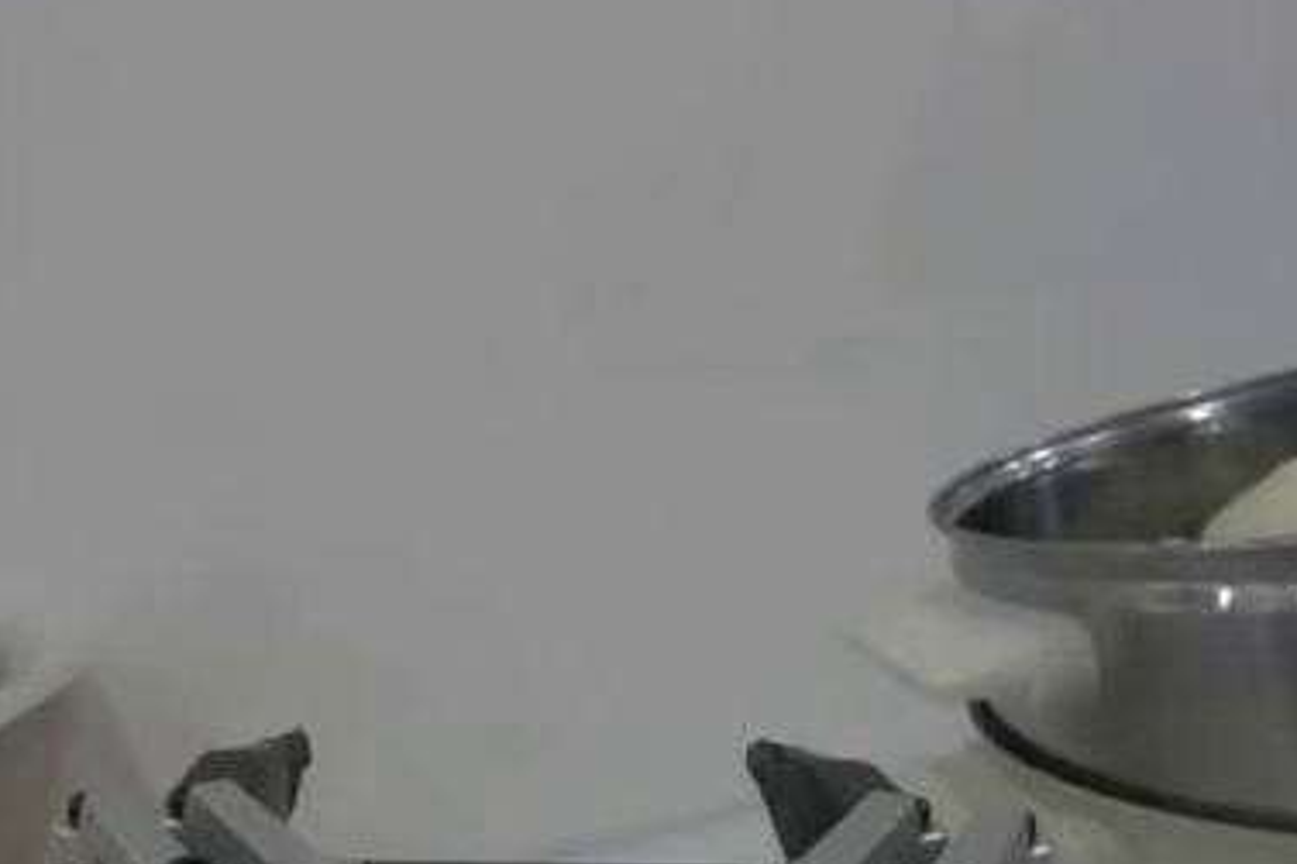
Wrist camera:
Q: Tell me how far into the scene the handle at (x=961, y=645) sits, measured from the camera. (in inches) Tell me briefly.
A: Along the camera's viewing axis, the handle at (x=961, y=645) is 13 in out.
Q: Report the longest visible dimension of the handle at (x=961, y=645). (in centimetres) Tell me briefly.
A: Measured end to end, the handle at (x=961, y=645) is approximately 7 cm.
